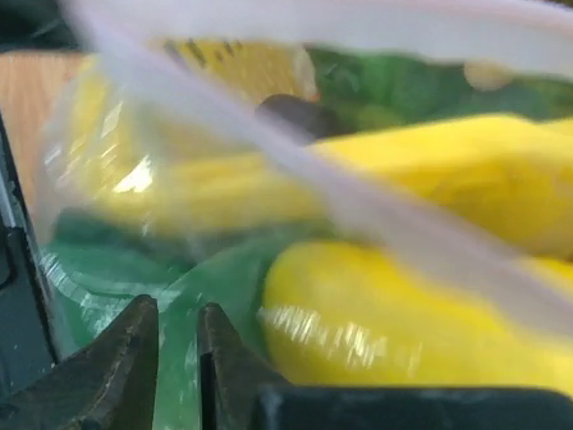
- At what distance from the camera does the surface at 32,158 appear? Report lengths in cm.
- approximately 48.1 cm
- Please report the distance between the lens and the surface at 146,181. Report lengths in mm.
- approximately 154 mm
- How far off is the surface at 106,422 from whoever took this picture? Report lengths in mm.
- approximately 76 mm
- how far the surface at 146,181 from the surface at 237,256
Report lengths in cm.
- approximately 3.4 cm
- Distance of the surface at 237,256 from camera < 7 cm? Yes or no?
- no
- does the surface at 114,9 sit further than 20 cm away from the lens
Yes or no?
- no
